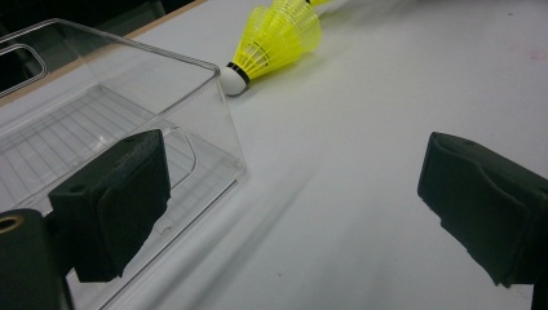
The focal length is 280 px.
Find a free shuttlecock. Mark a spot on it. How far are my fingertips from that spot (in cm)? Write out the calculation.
Where the fingertips would meet: pixel (299, 160), depth ~ 11.2 cm
Free shuttlecock: pixel (278, 35), depth ~ 26.2 cm
Forward = object depth - fingertip depth = 26.2 - 11.2 = 15.0 cm
Right of the fingertips ~ -0.6 cm
Down from the fingertips ~ -11.4 cm
Straight-line distance = sqrt(forward**2 + right**2 + down**2) = sqrt(15.0**2 + (-0.6)**2 + (-11.4)**2) = 18.8 cm
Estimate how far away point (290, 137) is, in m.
0.22
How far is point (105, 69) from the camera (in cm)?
27.3
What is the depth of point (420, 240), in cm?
14.4
